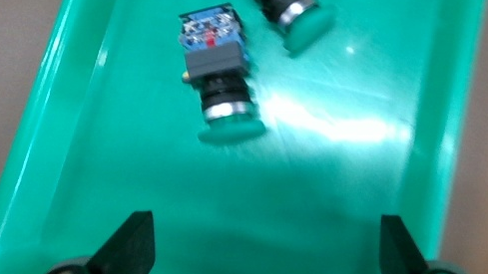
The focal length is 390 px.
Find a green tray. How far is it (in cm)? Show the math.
Position in the image: (267, 220)
Edges: (51, 37), (463, 112)
Span in the image = √((463 - 51)² + (112 - 37)²) = 419 px
Actual span ≈ 25.0 cm
Distance = focal length × actual span / span in the image = 390 × 25.0 / 419 = 23.3 cm
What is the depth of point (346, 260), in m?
0.23
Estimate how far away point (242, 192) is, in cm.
23.9
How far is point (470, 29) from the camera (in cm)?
22.6
